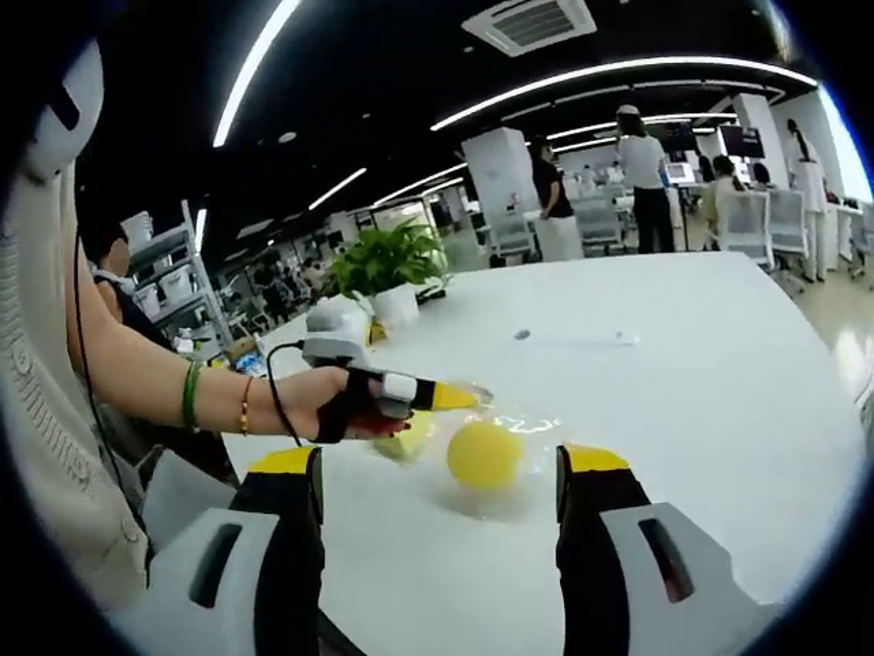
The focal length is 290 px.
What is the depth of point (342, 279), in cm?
86.8
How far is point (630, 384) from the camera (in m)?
0.350
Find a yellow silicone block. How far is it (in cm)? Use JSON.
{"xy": [402, 447], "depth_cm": 37.0}
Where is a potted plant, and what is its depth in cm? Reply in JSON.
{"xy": [392, 260], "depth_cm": 83.6}
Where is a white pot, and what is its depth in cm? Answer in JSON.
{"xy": [396, 308], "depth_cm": 88.6}
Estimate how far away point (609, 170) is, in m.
4.562
